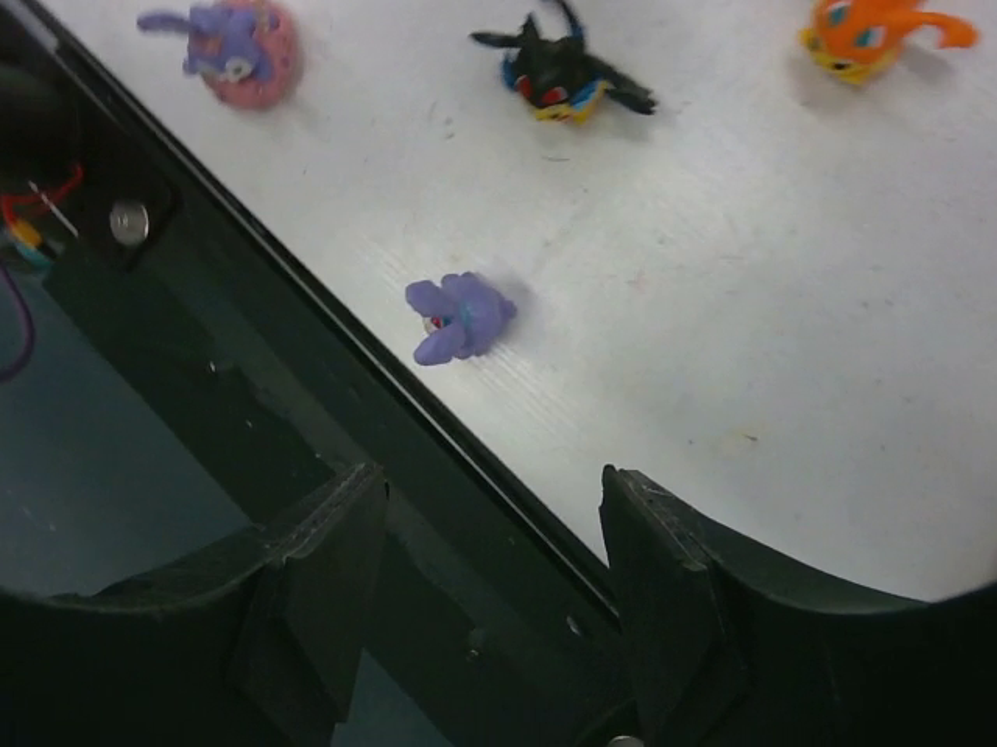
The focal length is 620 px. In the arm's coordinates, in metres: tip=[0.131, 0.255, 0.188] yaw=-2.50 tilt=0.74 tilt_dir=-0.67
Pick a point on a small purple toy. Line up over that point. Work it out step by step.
Small purple toy: pixel (465, 315)
Where the gripper would land: (570, 350)
Offset right in the picture ~ -0.046 m
Offset up in the picture ~ 0.022 m
Picture right, in the arm's axes = (cos(yaw), sin(yaw)) = (cos(-2.50), sin(-2.50)) = (-0.801, -0.598)
Picture up, in the arm's axes = (-sin(yaw), cos(yaw)) = (0.598, -0.801)
Move = offset right * picture right + offset up * picture up = -0.046 * (-0.801, -0.598) + 0.022 * (0.598, -0.801) = (0.050, 0.010) m
Target = tip + move = (0.131, 0.255) + (0.050, 0.010) = (0.181, 0.265) m
Length of the move = sqrt(0.050**2 + 0.010**2) = 0.051 m
Lined up already (within 0.02 m)? 0.051 >= 0.02, so no
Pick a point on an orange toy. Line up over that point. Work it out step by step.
Orange toy: pixel (857, 38)
Where the gripper would land: (570, 350)
Offset right in the picture ~ 0.116 m
Offset up in the picture ~ 0.135 m
Picture right, in the arm's axes = (cos(yaw), sin(yaw)) = (cos(-2.50), sin(-2.50)) = (-0.801, -0.598)
Picture up, in the arm's axes = (-sin(yaw), cos(yaw)) = (0.598, -0.801)
Move = offset right * picture right + offset up * picture up = 0.116 * (-0.801, -0.598) + 0.135 * (0.598, -0.801) = (-0.012, -0.178) m
Target = tip + move = (0.131, 0.255) + (-0.012, -0.178) = (0.119, 0.077) m
Length of the move = sqrt((-0.012)**2 + (-0.178)**2) = 0.178 m
Lined up already (within 0.02 m)? 0.178 >= 0.02, so no
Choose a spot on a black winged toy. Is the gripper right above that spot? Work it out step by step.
Black winged toy: pixel (563, 81)
Where the gripper would land: (570, 350)
Offset right in the picture ~ -0.002 m
Offset up in the picture ~ 0.126 m
Picture right, in the arm's axes = (cos(yaw), sin(yaw)) = (cos(-2.50), sin(-2.50)) = (-0.801, -0.598)
Picture up, in the arm's axes = (-sin(yaw), cos(yaw)) = (0.598, -0.801)
Move = offset right * picture right + offset up * picture up = -0.002 * (-0.801, -0.598) + 0.126 * (0.598, -0.801) = (0.077, -0.100) m
Target = tip + move = (0.131, 0.255) + (0.077, -0.100) = (0.208, 0.155) m
Length of the move = sqrt(0.077**2 + (-0.100)**2) = 0.126 m
Lined up (within 0.02 m)? 0.126 >= 0.02, so no
